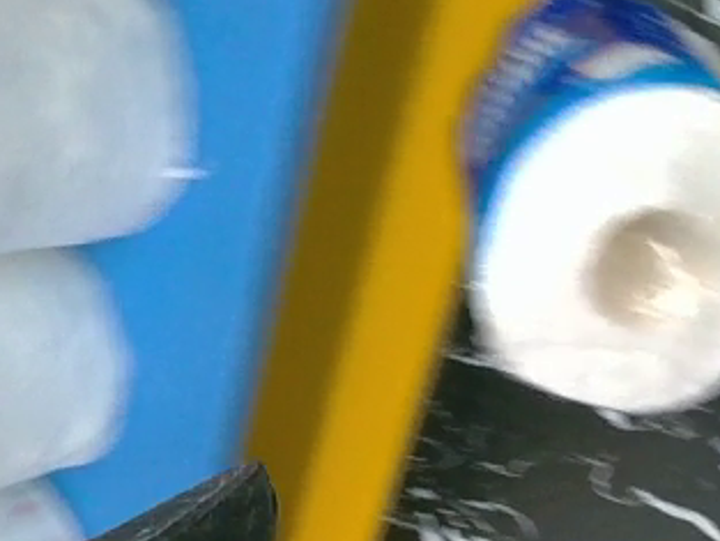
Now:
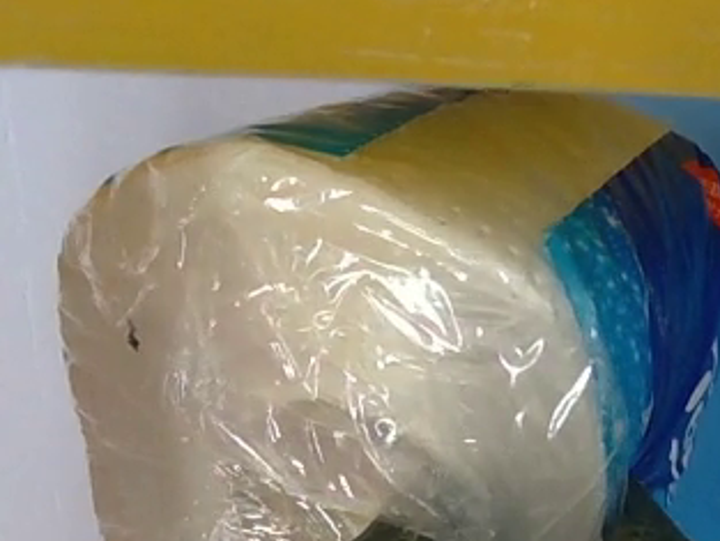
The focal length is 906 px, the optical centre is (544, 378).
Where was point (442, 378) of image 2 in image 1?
out of view
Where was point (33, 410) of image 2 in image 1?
out of view
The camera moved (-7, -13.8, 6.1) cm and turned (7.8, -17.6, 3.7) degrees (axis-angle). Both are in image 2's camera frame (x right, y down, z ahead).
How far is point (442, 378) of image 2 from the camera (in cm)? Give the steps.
Match in image 1: out of view, so can't triangulate
Depth: about 10.9 cm
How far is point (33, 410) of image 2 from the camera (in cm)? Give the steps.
Match in image 1: out of view, so can't triangulate
Depth: about 38.9 cm
